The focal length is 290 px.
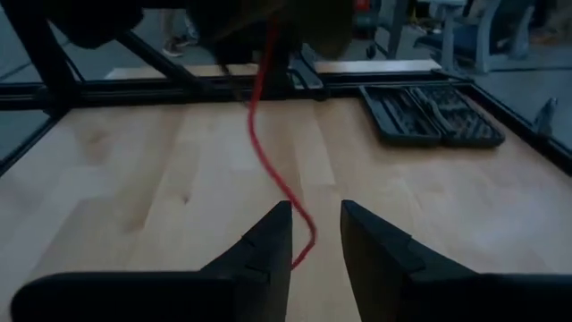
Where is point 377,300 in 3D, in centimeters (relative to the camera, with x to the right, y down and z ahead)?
(2.2, 3.4, 7.2)

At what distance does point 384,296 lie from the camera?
0.068 meters

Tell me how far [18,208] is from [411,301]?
1.374ft

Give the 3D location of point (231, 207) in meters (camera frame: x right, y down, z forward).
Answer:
(-0.063, 0.050, 0.324)

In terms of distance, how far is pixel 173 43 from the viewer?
9.949 feet

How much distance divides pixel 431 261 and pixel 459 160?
38.7 centimetres

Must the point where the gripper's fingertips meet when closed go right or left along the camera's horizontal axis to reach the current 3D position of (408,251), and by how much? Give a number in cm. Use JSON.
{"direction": "right", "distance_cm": 1.7}

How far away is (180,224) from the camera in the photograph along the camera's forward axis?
30.4 centimetres

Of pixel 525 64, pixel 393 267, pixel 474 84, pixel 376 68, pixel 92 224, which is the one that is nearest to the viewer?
pixel 393 267

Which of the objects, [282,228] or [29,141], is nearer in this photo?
[282,228]

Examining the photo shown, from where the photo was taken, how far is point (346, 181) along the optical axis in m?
0.358

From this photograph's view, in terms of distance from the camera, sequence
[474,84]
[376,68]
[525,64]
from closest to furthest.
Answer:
1. [474,84]
2. [376,68]
3. [525,64]

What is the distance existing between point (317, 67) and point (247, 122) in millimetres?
254

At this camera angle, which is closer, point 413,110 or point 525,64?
point 413,110

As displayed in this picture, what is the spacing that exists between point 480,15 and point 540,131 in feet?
5.194

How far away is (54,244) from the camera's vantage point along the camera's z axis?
0.283m

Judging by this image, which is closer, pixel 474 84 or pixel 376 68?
pixel 474 84

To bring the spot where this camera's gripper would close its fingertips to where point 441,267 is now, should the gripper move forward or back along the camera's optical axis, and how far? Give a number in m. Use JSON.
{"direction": "back", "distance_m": 0.050}

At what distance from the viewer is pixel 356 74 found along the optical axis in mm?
572

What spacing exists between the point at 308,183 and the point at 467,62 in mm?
1770

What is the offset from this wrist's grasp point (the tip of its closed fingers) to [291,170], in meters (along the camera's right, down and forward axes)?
(-0.007, -0.008, 0.264)

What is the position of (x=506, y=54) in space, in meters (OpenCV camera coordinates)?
(1.258, -0.625, 1.663)

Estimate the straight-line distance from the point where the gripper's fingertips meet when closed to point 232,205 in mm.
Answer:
231

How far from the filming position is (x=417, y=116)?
45.6cm

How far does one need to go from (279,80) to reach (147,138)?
0.780 ft

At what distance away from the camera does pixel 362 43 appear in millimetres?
3110

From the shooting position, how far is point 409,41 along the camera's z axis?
2301mm
